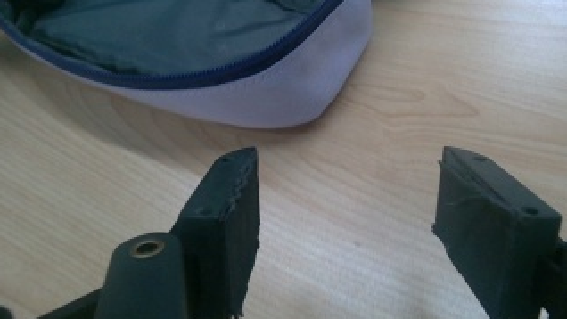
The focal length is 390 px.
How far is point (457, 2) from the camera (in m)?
0.22
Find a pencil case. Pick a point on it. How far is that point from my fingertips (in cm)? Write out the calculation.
Where the fingertips would meet: at (347, 184), depth ≈ 11.2 cm
Pencil case: at (216, 29), depth ≈ 21.8 cm
Ahead = object depth - fingertip depth = 21.8 - 11.2 = 10.6 cm
Right of the fingertips ≈ -6.5 cm
Down from the fingertips ≈ -8.0 cm
Straight-line distance = sqrt(ahead^2 + right^2 + down^2) = sqrt(10.6^2 + (-6.5)^2 + (-8.0)^2) = 14.8 cm
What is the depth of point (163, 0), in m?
0.24
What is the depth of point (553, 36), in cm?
20.0
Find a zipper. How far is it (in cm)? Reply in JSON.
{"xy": [243, 68], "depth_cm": 15.3}
